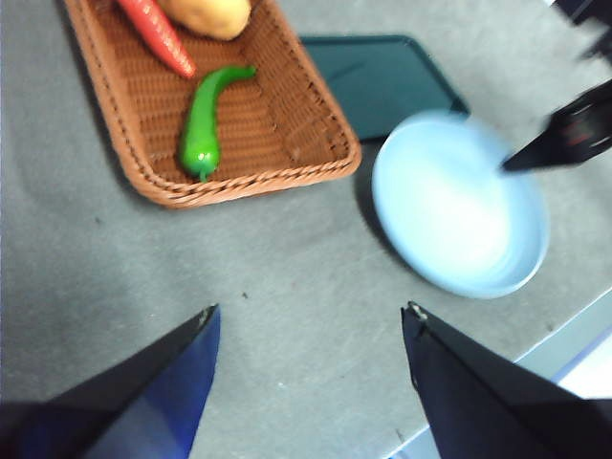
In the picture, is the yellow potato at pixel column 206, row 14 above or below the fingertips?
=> above
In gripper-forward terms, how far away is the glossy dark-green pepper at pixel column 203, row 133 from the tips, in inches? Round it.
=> 9
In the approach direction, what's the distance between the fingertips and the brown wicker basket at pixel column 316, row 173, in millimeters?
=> 224
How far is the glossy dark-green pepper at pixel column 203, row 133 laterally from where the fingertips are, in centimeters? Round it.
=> left by 9
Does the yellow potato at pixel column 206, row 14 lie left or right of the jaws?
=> left
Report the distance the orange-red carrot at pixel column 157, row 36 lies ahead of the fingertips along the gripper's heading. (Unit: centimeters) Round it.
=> 30
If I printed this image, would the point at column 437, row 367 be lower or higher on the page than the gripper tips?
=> lower
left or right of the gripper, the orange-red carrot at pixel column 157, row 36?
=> left
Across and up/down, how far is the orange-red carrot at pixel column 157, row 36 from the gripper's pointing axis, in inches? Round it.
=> left by 5, up by 4
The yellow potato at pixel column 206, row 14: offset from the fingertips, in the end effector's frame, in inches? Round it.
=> left by 4, up by 5, forward by 14
